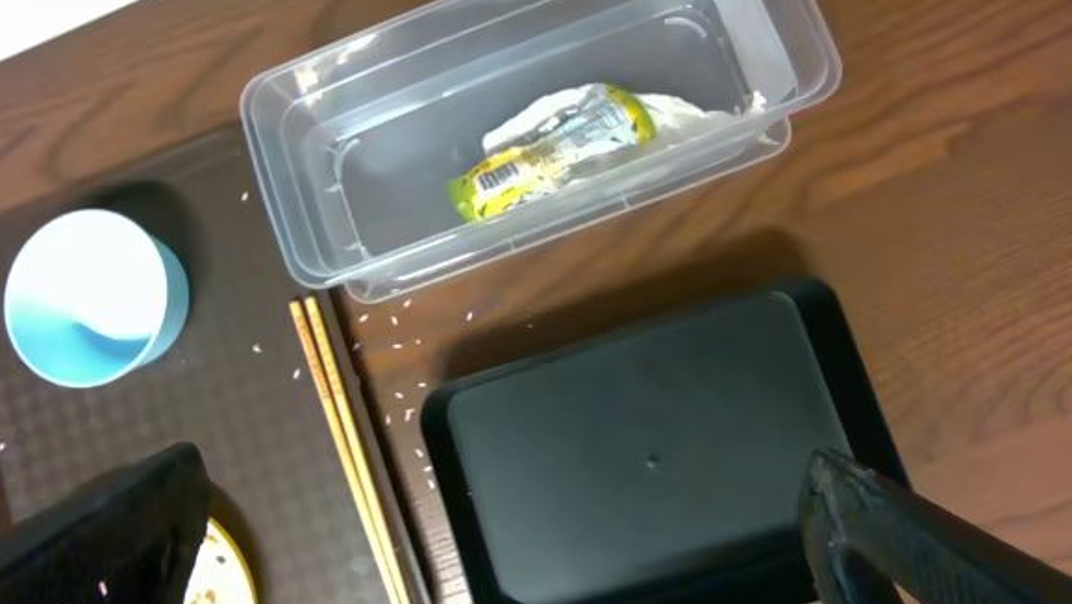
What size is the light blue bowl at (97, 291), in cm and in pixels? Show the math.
True size ≈ 12.1 cm
Opposite edges: (10, 336), (172, 255)
Size in pixels = √((172 − 10)² + (336 − 255)²) = 181 px
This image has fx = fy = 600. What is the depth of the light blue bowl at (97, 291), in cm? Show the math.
Depth = focal length × true size ÷ size in pixels = 600 × 12.1 ÷ 181 = 40.1 cm
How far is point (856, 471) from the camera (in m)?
0.083
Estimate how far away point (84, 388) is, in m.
0.445
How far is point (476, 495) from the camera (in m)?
0.404
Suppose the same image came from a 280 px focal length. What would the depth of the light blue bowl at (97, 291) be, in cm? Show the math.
Depth = focal length × true size ÷ size in pixels = 280 × 12.1 ÷ 181 = 18.7 cm
